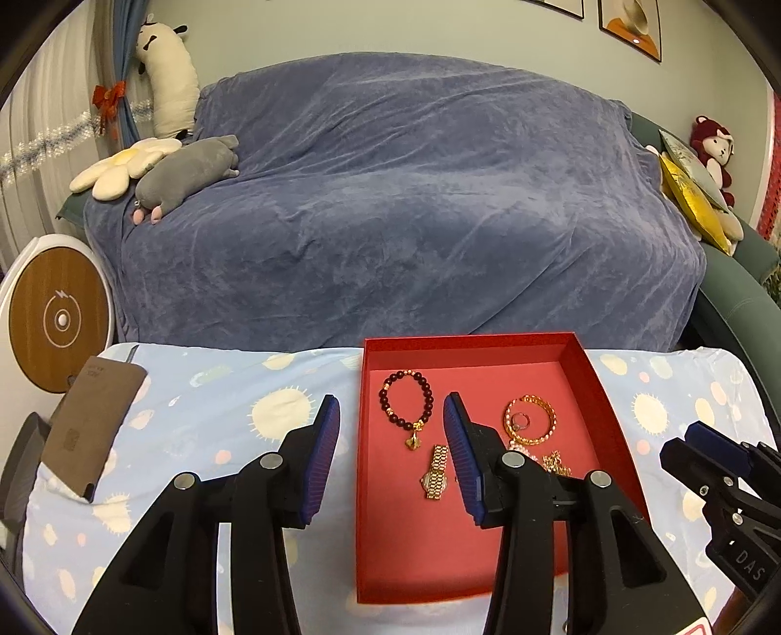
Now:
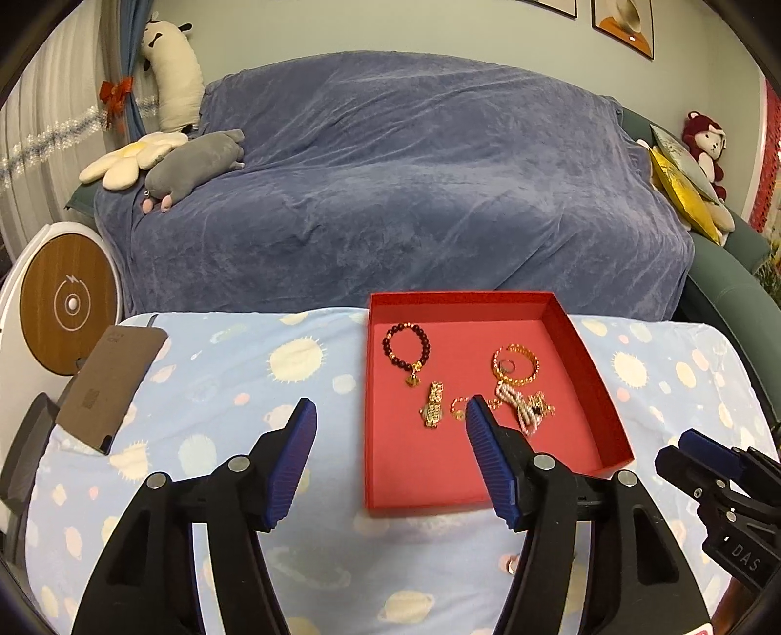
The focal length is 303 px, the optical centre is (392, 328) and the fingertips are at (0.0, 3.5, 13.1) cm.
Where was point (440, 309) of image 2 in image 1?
[445, 354]
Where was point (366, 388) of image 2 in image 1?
[359, 447]
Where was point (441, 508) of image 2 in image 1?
[442, 599]
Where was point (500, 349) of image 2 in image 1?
[513, 401]
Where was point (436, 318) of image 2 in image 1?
[440, 363]
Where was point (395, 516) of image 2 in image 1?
[389, 602]
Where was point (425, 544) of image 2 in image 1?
[422, 625]
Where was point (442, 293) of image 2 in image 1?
[447, 336]
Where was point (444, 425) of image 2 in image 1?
[447, 496]
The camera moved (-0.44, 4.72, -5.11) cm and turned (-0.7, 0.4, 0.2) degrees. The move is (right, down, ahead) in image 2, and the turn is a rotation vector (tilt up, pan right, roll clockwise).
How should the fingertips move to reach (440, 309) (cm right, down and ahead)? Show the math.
Match in image 1: (445, 354)
Lens distortion: small
With the camera's turn undone = (445, 354) rotated by (0.7, -0.4, -0.2) degrees = (443, 350)
Shift in y = 350 - 309 = 41 px
Pixels from centre = 350 - 328 = 22 px
Depth = (focal length · move down - pixels from centre · move ahead) / shift = (303 · 4.72 - 22 · (-5.11)) / 41 = (1430.16 - (-112.42)) / 41 = 1542.58 / 41 = 37.6 cm
Right of the camera = (x - centre x) · depth / focal length = (440 - 392) · 37.6 / 303 = 6.0 cm
Down from the camera = (y - centre y) · depth / focal length = (309 - 328) · 37.6 / 303 = -2.4 cm
Offset = (right, down, depth) - fingertips = (6.0, -2.4, 37.6) - (0.0, 3.5, 13.1) = (6.0, -5.9, 24.5) cm
Is that point where the fingertips would close? no
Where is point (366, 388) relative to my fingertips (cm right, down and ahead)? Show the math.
Match in image 1: (359, 447)
Lens distortion: too large to triangulate
Depth ≈ 26.5 cm
Right of the camera = (x - centre x) · depth / focal length = (366 - 392) · 26.5 / 303 = -2.3 cm
Down from the camera = (y - centre y) · depth / focal length = (388 - 328) · 26.5 / 303 = 5.2 cm
Offset = (right, down, depth) - fingertips = (-2.3, 5.2, 26.5) - (0.0, 3.5, 13.1) = (-2.3, 1.7, 13.4) cm
Is that point where the fingertips would close? no
